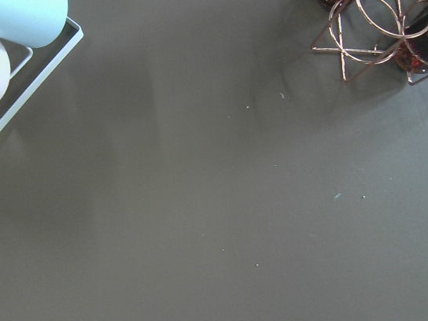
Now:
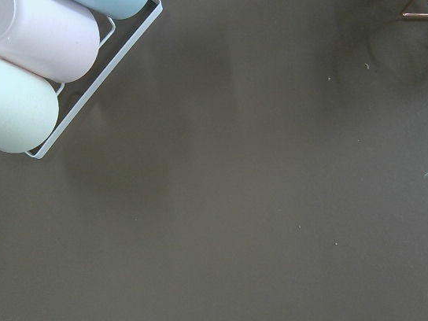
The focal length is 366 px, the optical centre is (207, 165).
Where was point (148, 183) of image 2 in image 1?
[68, 212]
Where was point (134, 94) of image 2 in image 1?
[53, 121]
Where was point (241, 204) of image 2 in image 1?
[165, 230]
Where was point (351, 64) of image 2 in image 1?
[267, 94]
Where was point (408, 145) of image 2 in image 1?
[319, 169]
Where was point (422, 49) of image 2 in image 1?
[331, 80]
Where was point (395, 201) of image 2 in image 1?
[308, 222]
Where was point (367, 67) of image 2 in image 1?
[282, 96]
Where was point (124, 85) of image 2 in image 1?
[43, 111]
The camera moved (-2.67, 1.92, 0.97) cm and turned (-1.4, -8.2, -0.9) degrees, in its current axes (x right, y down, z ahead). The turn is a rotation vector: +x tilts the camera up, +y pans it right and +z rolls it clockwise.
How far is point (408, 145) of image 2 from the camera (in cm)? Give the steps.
Same point in image 1: (319, 169)
Lens distortion: small
With the camera's turn undone = (319, 169) rotated by (1.4, 8.2, 0.9) degrees = (379, 162)
Parallax in x = 379 - 408 = -29 px
Pixels from centre = 379 - 207 = 172 px
Depth = (focal length * move right - pixels from centre * move ahead) / parallax = (366 * (-2.67) - 172 * 0.97) / (-29) = (-977.22 - 166.84) / (-29) = -1144.06 / (-29) = 39.5 cm
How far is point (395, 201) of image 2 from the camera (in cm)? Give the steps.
Same point in image 1: (308, 222)
Lens distortion: small
With the camera's turn undone = (308, 222) rotated by (1.4, 8.2, 0.9) degrees = (366, 218)
Parallax in x = 366 - 395 = -29 px
Pixels from centre = 366 - 207 = 159 px
Depth = (focal length * move right - pixels from centre * move ahead) / parallax = (366 * (-2.67) - 159 * 0.97) / (-29) = (-977.22 - 154.23) / (-29) = -1131.45 / (-29) = 39.0 cm
